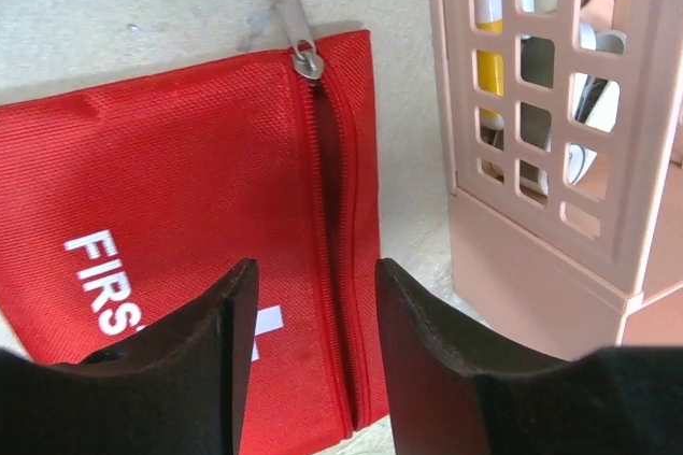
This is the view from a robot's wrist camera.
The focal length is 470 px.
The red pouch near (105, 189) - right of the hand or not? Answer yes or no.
no
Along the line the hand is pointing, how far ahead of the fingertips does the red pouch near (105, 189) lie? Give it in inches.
0.4in
